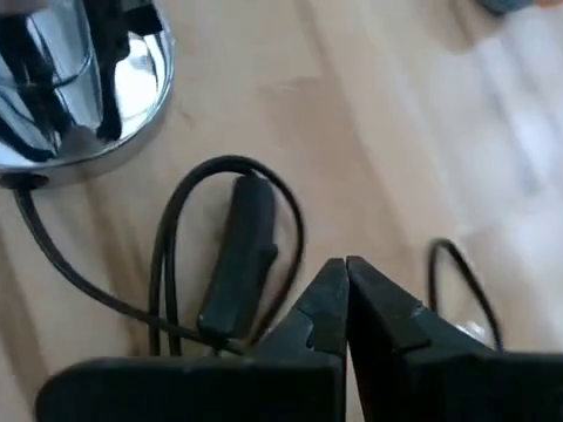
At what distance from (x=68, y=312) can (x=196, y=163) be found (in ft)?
0.23

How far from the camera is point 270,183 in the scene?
0.16 meters

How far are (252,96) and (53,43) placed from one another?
0.08 m

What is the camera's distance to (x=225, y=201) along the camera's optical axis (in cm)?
16.3

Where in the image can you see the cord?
(163, 281)

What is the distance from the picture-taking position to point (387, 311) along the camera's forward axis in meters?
0.07

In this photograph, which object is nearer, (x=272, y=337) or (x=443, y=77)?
(x=272, y=337)

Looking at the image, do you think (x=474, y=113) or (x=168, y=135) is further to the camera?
(x=474, y=113)

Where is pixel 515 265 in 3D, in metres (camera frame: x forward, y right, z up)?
(0.206, 0.134, -0.031)

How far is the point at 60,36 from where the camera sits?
15.7 centimetres

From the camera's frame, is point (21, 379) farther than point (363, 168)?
No

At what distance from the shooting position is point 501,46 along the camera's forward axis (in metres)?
0.26

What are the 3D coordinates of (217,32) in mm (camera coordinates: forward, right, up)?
(185, -30, 86)

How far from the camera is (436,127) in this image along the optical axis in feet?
0.71

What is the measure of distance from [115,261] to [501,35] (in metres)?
0.29

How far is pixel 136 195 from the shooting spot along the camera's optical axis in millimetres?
153

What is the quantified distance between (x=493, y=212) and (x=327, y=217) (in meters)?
0.11

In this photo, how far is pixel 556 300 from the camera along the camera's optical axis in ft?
0.69
